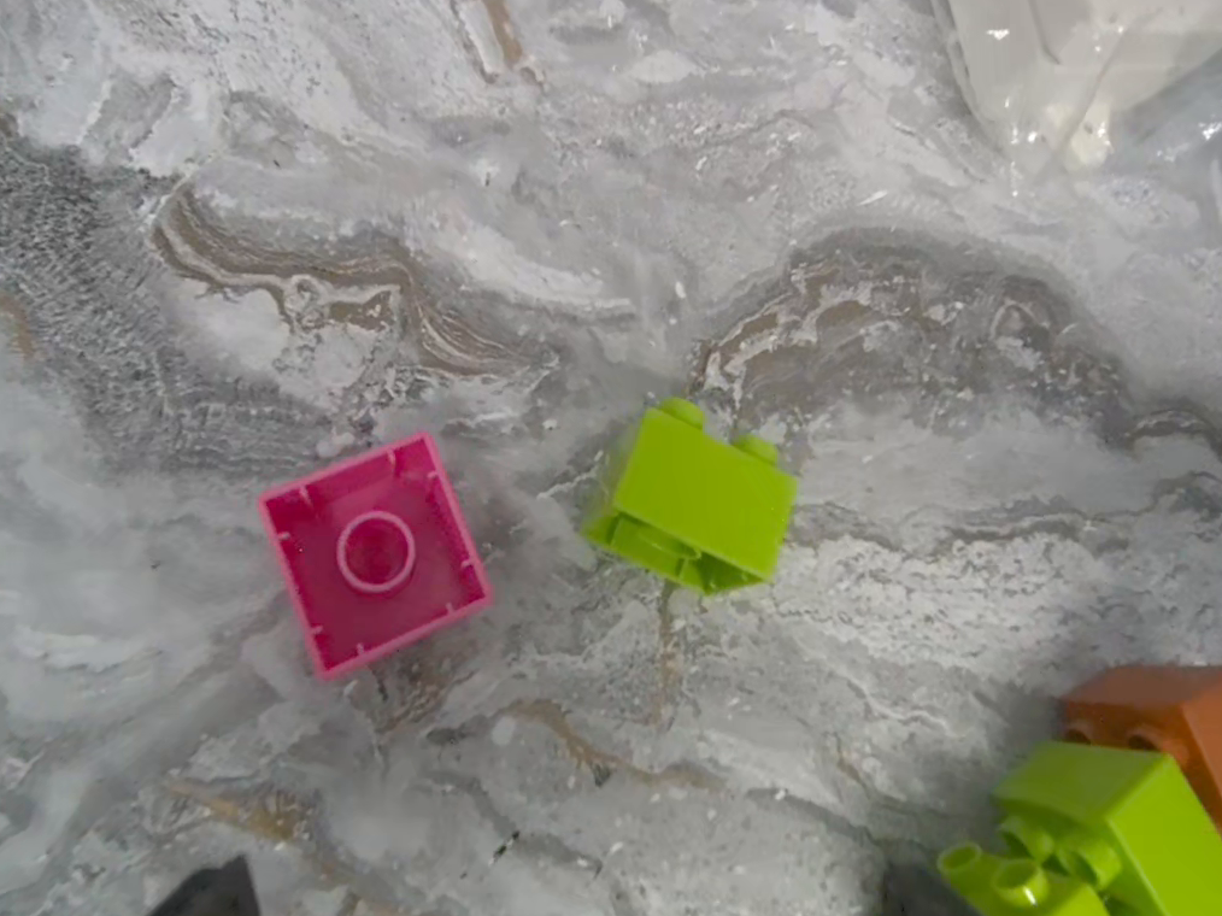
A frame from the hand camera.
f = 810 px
Operator: If the image is turned a quarter turn clockwise, does the lime brick @ (691, 501) end up lower or higher than the magenta brick @ (376, 553)?
(A) lower
(B) higher
Robot: A
Operator: In a photo editor, should I drag the lime brick @ (691, 501) right or left to bring it horizontally closer to the magenta brick @ (376, 553)?
(A) right
(B) left
Robot: B
